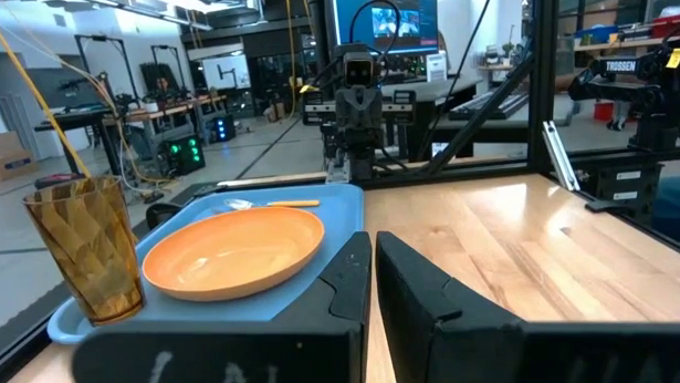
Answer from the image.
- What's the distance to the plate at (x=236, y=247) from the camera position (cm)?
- 55.9 cm
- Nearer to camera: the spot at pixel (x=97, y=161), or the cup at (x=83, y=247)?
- the cup at (x=83, y=247)
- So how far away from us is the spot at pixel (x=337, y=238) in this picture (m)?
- 0.557 m
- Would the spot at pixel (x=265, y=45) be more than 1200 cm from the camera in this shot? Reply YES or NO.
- NO
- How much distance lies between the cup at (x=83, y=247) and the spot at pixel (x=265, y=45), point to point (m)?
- 5.892 m
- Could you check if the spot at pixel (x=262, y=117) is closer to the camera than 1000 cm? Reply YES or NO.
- YES
